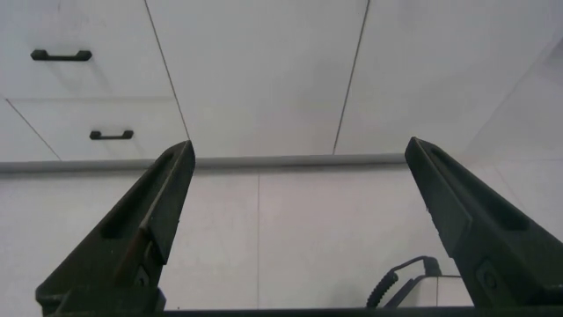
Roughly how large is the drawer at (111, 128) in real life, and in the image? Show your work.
True span: about 35.6 cm
Opposite edges: (36, 130), (183, 128)
Apparent span = sqrt((183 - 36)^2 + (130 - 128)^2) = 147 px
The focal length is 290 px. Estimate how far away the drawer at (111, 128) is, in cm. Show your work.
Distance = focal length * true span / apparent span = 290 * 35.6 / 147 = 70.2 cm
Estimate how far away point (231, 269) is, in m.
0.70
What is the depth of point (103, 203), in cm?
79.6
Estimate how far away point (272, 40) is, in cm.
54.4
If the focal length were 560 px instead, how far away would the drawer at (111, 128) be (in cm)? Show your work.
Distance = focal length * true span / apparent span = 560 * 35.6 / 147 = 135.6 cm
